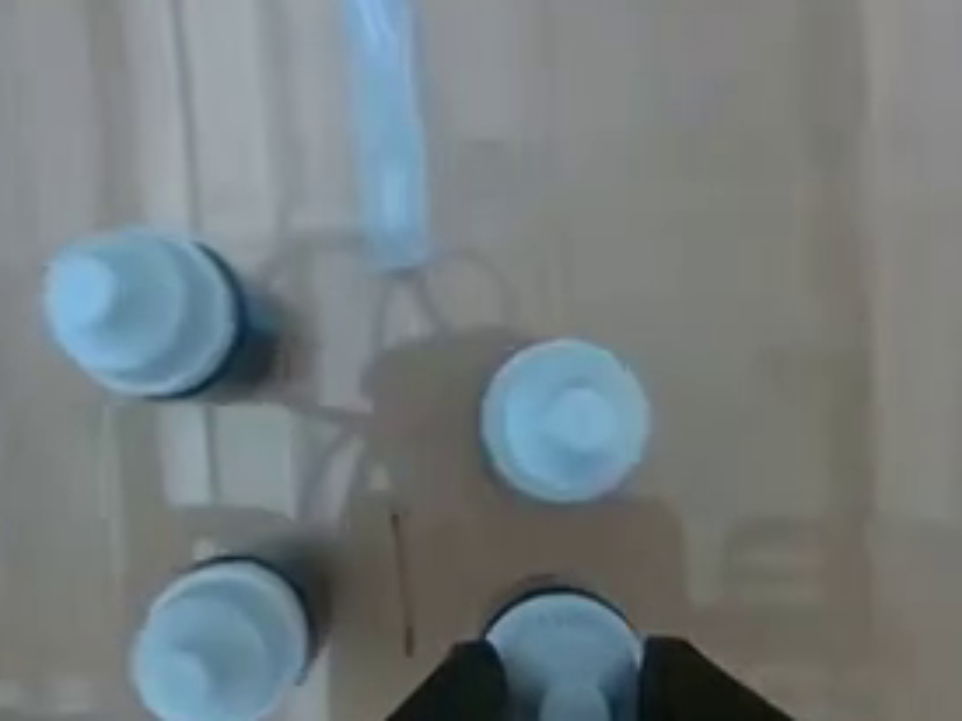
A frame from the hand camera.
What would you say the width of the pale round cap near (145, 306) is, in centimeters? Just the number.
1.9
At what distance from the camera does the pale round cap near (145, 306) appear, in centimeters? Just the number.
11.3
